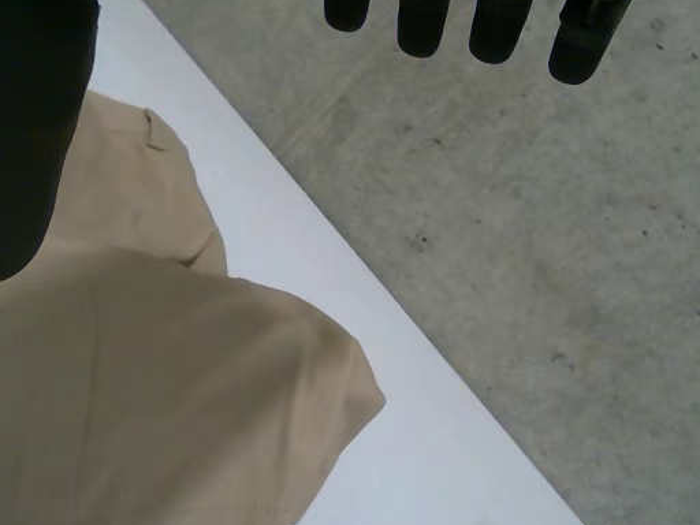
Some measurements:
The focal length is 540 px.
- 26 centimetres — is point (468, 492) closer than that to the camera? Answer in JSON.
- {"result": false}
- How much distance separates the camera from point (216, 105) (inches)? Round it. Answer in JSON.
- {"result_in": 27}
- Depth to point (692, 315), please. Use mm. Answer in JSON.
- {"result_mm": 576}
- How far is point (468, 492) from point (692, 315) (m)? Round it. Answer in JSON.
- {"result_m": 0.30}
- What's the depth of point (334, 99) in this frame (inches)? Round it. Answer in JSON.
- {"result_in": 26}
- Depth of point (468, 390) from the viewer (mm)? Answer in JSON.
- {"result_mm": 663}
